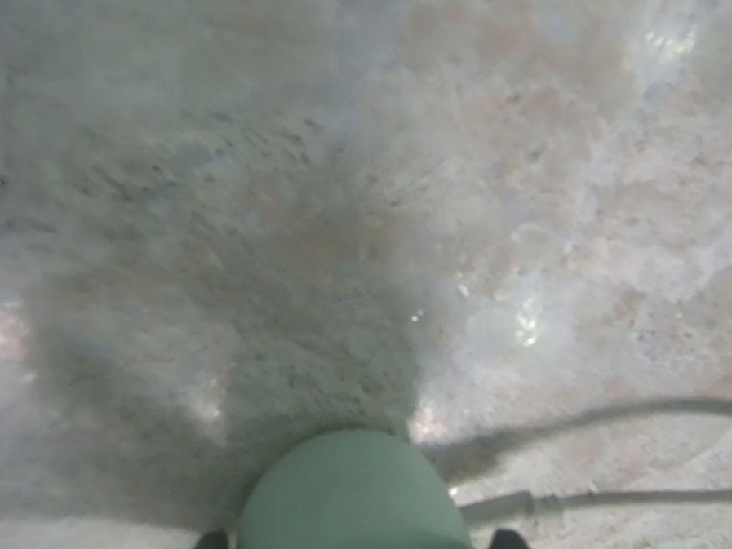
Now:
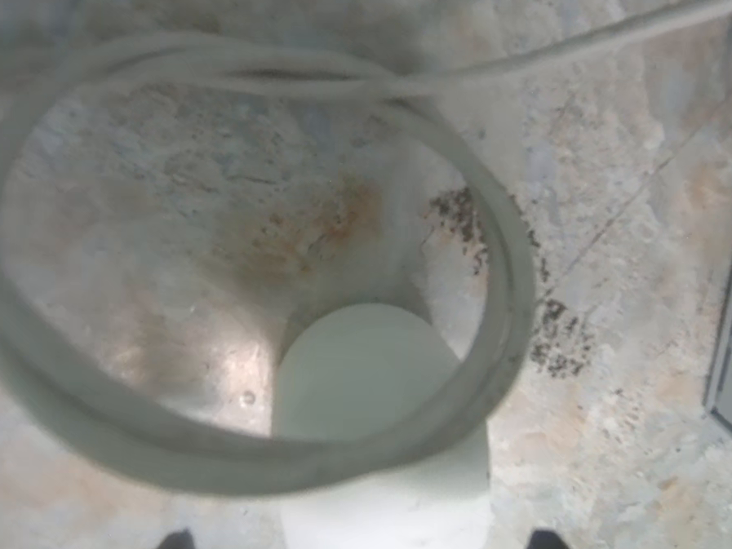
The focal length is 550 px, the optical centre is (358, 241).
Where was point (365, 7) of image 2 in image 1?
out of view
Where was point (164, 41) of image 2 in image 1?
out of view
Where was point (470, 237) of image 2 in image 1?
out of view
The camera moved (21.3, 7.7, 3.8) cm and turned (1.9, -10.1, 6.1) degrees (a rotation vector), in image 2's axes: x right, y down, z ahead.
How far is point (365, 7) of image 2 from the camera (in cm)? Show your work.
In image 1: out of view, so can't triangulate
Depth ~ 9.8 cm
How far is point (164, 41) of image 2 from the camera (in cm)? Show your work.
In image 1: out of view, so can't triangulate
Depth ~ 9.3 cm
